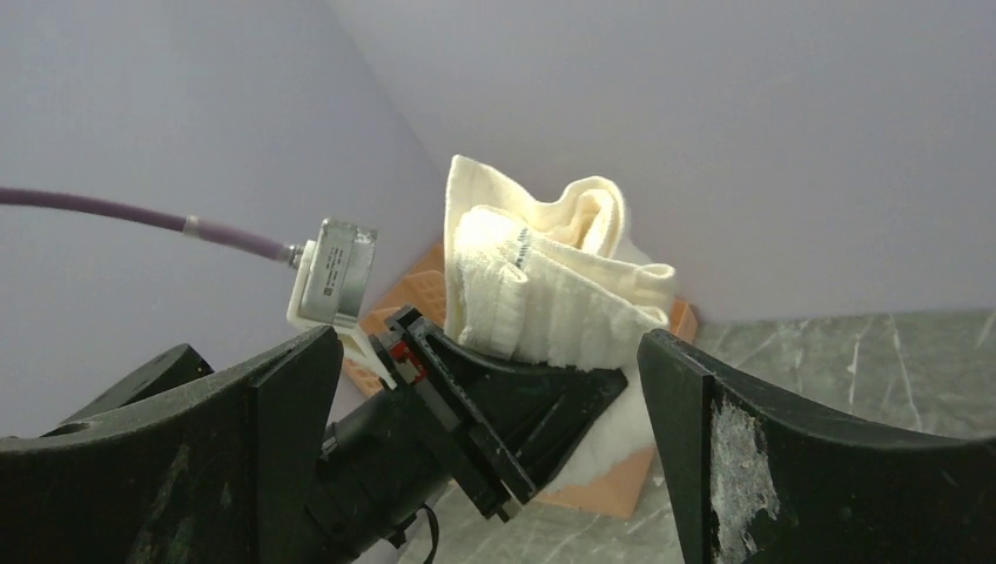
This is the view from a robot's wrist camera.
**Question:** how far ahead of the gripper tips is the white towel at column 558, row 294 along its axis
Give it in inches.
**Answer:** The remaining forward travel before the fingers are even with the white towel at column 558, row 294 is 2.1in.

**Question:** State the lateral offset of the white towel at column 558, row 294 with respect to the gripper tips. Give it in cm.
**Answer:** For the fingers to line up with the white towel at column 558, row 294, the hand should shift 2.7cm to the right.

